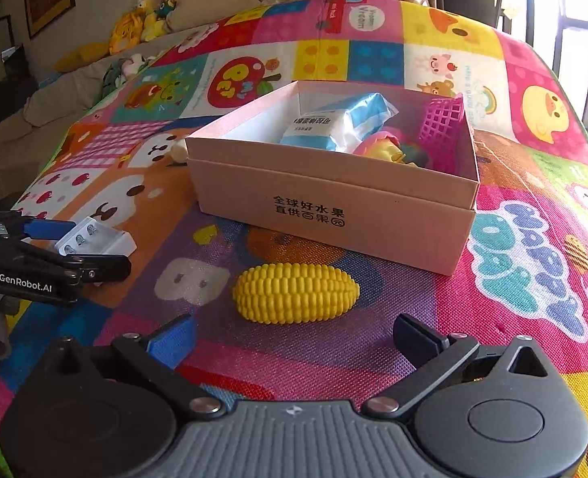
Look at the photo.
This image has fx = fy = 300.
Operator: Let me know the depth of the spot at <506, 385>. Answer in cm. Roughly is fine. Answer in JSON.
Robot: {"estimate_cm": 5}
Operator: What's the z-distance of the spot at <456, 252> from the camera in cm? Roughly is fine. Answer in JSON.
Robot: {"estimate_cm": 16}
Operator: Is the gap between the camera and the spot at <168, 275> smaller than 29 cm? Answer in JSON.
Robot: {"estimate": true}
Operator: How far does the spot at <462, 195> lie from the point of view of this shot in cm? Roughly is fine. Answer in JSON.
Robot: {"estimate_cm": 14}
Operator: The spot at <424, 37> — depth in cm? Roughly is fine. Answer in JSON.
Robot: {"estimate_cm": 43}
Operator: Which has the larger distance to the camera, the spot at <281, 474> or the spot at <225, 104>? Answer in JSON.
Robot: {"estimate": "spot at <225, 104>"}
